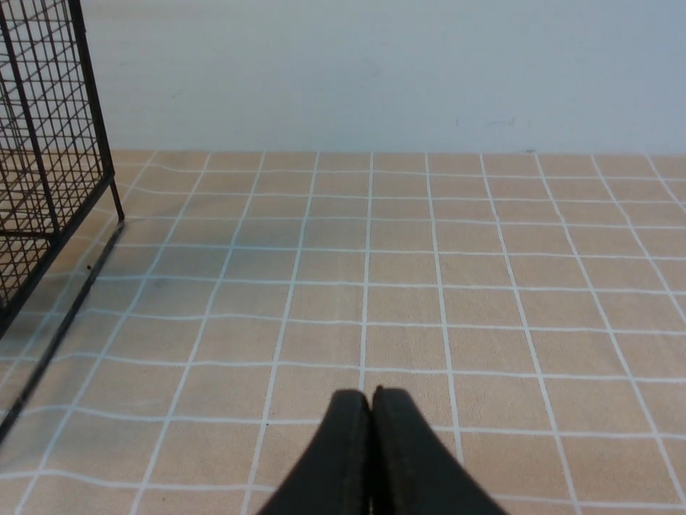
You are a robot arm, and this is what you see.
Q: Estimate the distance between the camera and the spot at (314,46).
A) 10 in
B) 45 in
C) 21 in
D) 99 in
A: C)
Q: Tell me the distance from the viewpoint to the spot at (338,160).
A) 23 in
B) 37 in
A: A)
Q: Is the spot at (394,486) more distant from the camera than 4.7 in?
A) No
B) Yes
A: A)
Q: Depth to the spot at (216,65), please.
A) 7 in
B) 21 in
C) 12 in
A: B)
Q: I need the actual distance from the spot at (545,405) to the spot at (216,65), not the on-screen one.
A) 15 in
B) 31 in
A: A)
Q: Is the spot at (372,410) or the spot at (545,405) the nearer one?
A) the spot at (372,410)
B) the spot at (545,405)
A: A)
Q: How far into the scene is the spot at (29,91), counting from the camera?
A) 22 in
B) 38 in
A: A)
